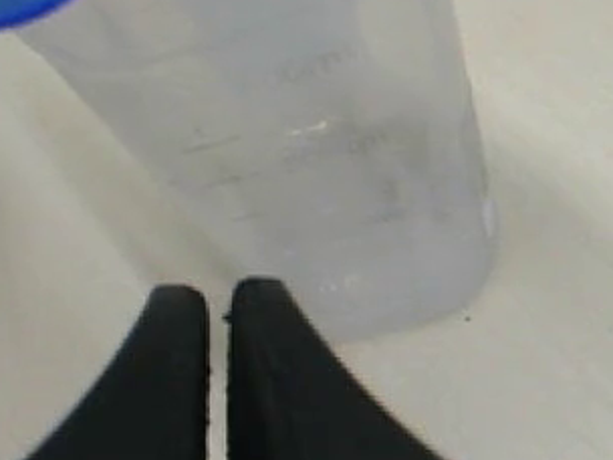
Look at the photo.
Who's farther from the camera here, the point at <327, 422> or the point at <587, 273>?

the point at <587, 273>

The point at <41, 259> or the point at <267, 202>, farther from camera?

the point at <41, 259>

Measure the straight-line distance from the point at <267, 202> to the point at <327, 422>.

4.1 in

